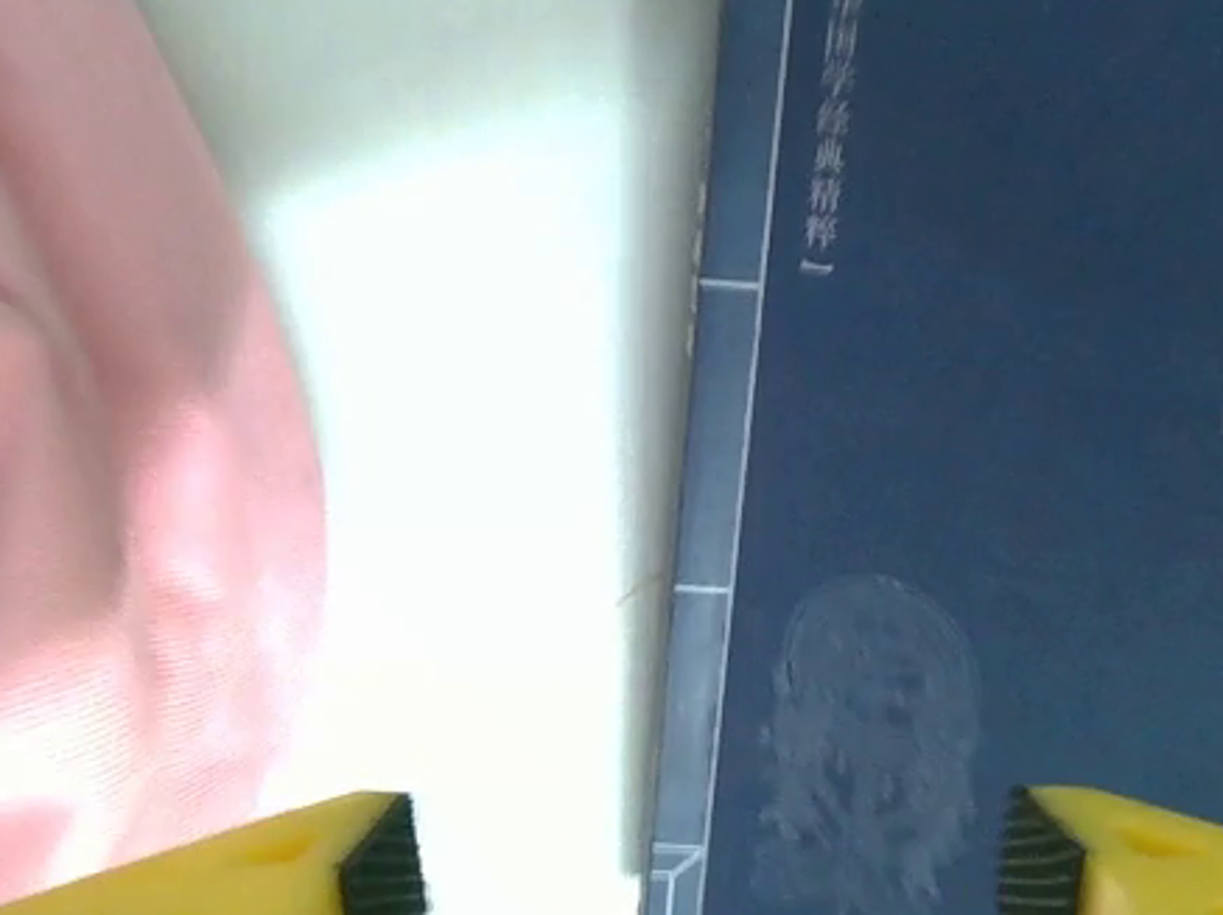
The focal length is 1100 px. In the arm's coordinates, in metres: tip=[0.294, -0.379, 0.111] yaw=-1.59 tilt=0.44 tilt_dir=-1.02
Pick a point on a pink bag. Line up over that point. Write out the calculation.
Pink bag: at (62, 479)
Spot straight below the gripper: (497, 531)
Gap right in the picture: about -0.054 m
Gap up in the picture: about 0.025 m
Picture right, in the arm's axes = (cos(yaw), sin(yaw)) = (cos(-1.59), sin(-1.59)) = (-0.019, -1.000)
Picture up, in the arm's axes = (-sin(yaw), cos(yaw)) = (1.000, -0.019)
Move = gap right * picture right + gap up * picture up = -0.054 * (-0.019, -1.000) + 0.025 * (1.000, -0.019) = (0.026, 0.054) m
Target = tip + move = (0.294, -0.379) + (0.026, 0.054) = (0.320, -0.325) m
Distance to move = sqrt(0.026^2 + 0.054^2) = 0.060 m
Lined up already (within 0.02 m)? 0.060 >= 0.02, so no
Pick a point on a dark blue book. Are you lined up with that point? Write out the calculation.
Dark blue book: at (1146, 253)
Spot straight below the gripper: (497, 531)
Gap right in the picture: about 0.070 m
Gap up in the picture: about 0.046 m
Picture right, in the arm's axes = (cos(yaw), sin(yaw)) = (cos(-1.59), sin(-1.59)) = (-0.019, -1.000)
Picture up, in the arm's axes = (-sin(yaw), cos(yaw)) = (1.000, -0.019)
Move = gap right * picture right + gap up * picture up = 0.070 * (-0.019, -1.000) + 0.046 * (1.000, -0.019) = (0.045, -0.071) m
Target = tip + move = (0.294, -0.379) + (0.045, -0.071) = (0.339, -0.450) m
Distance to move = sqrt(0.045^2 + (-0.071)^2) = 0.084 m
Lined up (within 0.02 m)? 0.084 >= 0.02, so no
